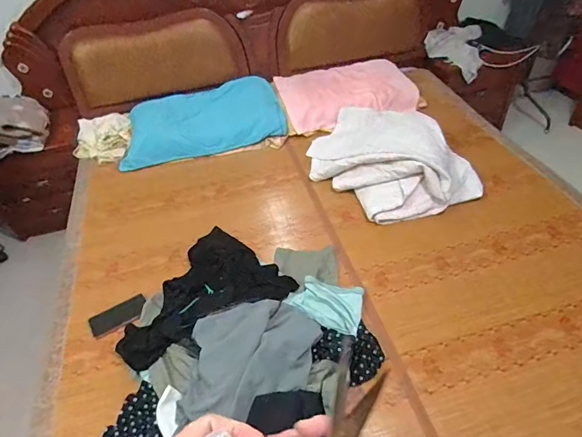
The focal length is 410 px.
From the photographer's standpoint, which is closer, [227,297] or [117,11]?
[227,297]

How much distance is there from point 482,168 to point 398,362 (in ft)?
2.974

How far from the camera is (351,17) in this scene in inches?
75.99

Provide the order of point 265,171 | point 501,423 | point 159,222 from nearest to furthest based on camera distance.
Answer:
point 501,423, point 159,222, point 265,171

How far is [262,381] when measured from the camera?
2.987 ft

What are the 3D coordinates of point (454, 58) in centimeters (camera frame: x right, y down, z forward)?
(81.1, -79.5, 201.5)

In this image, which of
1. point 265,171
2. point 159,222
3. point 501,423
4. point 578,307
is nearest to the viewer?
point 501,423

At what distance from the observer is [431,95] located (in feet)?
6.509

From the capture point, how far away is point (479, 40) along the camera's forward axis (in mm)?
2039

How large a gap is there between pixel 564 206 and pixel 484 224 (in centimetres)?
26.8

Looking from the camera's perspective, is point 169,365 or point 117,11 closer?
point 169,365

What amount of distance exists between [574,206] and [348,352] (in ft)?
3.028

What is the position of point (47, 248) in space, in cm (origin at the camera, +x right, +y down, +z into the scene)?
(-118.5, 14.7, 197.2)

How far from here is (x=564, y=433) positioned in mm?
874

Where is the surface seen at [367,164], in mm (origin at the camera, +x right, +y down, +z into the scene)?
(274, -193, 1449)

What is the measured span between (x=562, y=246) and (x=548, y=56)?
1.350 metres

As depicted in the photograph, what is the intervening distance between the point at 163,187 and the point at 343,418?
1.430m

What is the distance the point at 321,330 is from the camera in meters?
0.998

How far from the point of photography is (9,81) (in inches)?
75.83

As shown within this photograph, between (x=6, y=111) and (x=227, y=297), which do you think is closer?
(x=227, y=297)

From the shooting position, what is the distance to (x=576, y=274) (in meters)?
1.151

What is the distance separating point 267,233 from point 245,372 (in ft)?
1.815

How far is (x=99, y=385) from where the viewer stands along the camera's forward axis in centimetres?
100.2
